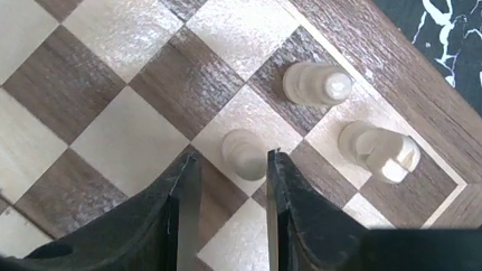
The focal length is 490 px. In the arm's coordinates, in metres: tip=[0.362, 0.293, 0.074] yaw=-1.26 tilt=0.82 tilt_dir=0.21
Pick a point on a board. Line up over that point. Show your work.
Board: pixel (10, 69)
Going straight down, the gripper lands at: (224, 149)
Error right in the picture ≈ -0.074 m
Error up in the picture ≈ 0.029 m
Picture right, in the arm's axes = (cos(yaw), sin(yaw)) = (cos(-1.26), sin(-1.26)) = (0.306, -0.952)
Picture up, in the arm's axes = (-sin(yaw), cos(yaw)) = (0.952, 0.306)
Move = error right * picture right + error up * picture up = -0.074 * (0.306, -0.952) + 0.029 * (0.952, 0.306) = (0.005, 0.079) m
Target = tip + move = (0.362, 0.293) + (0.005, 0.079) = (0.367, 0.372) m
Length of the move = sqrt(0.005^2 + 0.079^2) = 0.079 m
Lined up before the move (within 0.02 m)? 0.079 >= 0.02, so no
